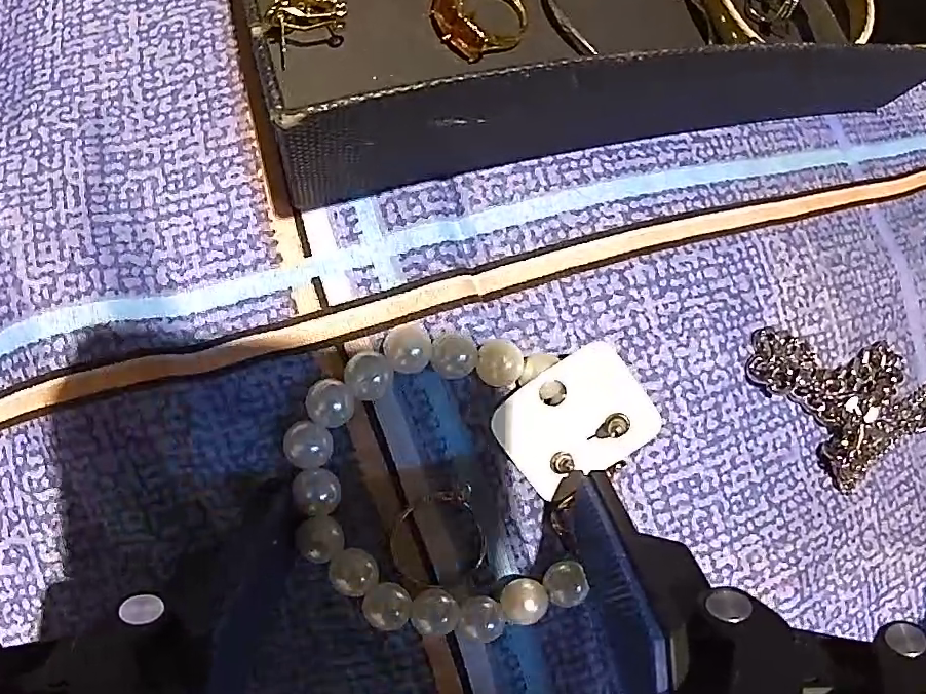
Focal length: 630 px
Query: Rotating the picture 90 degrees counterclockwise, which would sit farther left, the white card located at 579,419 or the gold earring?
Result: the gold earring
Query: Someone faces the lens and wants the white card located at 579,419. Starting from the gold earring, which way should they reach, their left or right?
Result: left
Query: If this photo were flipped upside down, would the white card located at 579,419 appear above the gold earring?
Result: yes
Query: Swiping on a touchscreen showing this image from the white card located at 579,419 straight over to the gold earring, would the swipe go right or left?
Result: left
